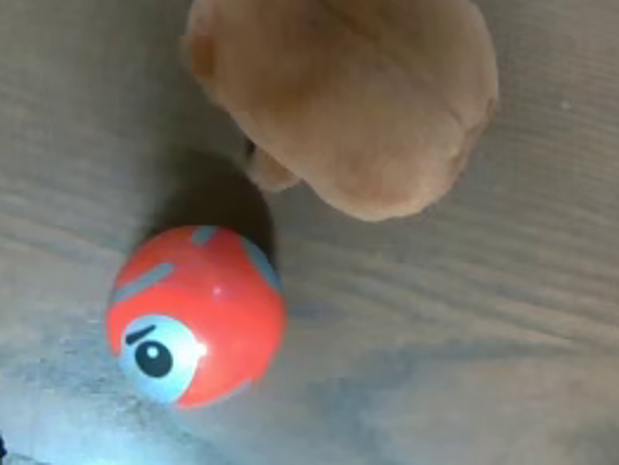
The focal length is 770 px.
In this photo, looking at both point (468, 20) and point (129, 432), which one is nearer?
point (468, 20)

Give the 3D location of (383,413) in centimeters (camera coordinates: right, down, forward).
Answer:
(2.9, 6.9, 30.3)

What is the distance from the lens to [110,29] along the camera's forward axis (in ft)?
0.964

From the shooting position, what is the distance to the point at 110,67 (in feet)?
0.962

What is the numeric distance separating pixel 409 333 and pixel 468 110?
10.1cm

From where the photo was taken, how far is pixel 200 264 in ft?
0.800

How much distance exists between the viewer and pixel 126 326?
243 mm

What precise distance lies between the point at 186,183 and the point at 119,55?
0.182 ft

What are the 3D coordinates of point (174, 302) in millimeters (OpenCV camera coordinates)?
(-40, 21, 238)

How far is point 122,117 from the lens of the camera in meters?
0.294

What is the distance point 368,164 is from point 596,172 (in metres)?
0.131

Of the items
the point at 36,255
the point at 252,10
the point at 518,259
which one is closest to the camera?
the point at 252,10

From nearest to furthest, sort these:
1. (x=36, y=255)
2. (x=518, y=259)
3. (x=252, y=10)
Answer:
(x=252, y=10) → (x=36, y=255) → (x=518, y=259)

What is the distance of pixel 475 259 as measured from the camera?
31.0 centimetres

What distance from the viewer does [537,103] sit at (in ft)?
1.035

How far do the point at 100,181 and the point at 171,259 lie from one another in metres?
0.065

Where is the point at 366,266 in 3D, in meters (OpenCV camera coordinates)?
(0.023, 0.013, 0.304)

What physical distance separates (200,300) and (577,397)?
0.548 ft

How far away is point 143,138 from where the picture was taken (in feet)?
0.966

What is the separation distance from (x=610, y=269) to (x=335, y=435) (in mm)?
132

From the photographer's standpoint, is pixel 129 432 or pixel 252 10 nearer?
pixel 252 10

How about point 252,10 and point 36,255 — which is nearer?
point 252,10

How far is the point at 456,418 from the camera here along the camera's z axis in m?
0.307
